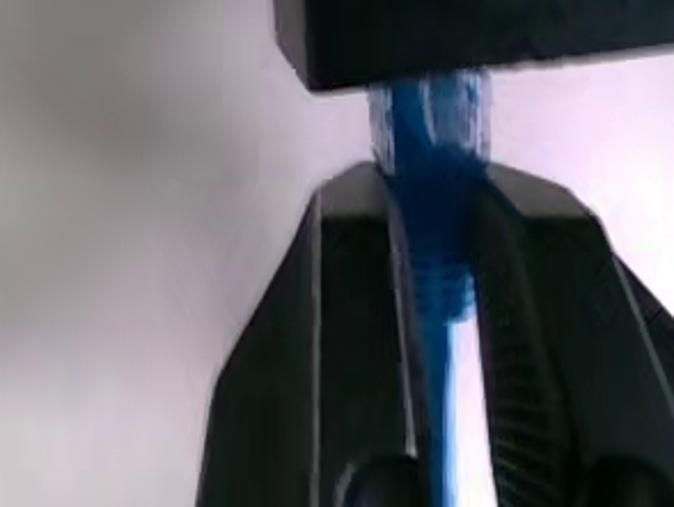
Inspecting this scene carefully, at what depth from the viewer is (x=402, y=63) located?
2.61 inches

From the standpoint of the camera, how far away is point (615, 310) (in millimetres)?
68

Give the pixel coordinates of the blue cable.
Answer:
[429, 278]

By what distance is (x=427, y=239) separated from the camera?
0.296ft

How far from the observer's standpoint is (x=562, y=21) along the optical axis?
6.7 centimetres

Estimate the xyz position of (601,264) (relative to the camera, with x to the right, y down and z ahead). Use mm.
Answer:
(20, 1, 71)

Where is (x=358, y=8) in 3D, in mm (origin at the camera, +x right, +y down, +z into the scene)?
(2, -18, 64)

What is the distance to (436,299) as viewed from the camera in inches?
3.61

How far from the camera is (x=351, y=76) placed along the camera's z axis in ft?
0.220

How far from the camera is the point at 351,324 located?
6.7 cm

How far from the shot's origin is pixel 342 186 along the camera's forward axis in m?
0.089
